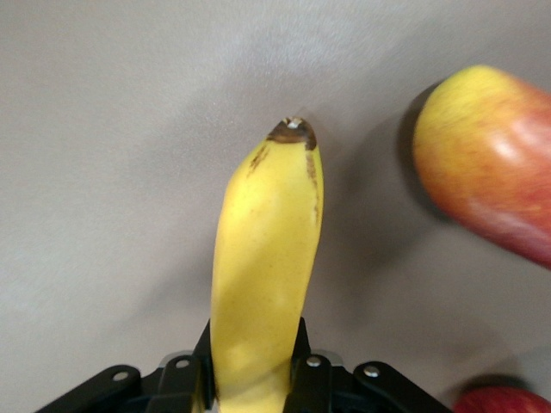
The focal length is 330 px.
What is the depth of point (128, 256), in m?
0.20
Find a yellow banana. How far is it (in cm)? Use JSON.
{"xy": [264, 276], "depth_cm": 10.8}
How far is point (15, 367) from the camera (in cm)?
22.7
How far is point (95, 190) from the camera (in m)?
0.18
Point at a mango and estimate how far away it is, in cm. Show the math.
Pixel: (491, 193)
Opposite edges: (481, 65), (481, 236)
Apparent span = 236 - 65 = 171 px
Real span ~ 7.0 cm
Depth = focal length * real span / apparent span = 330 * 7.0 / 171 = 13.5 cm
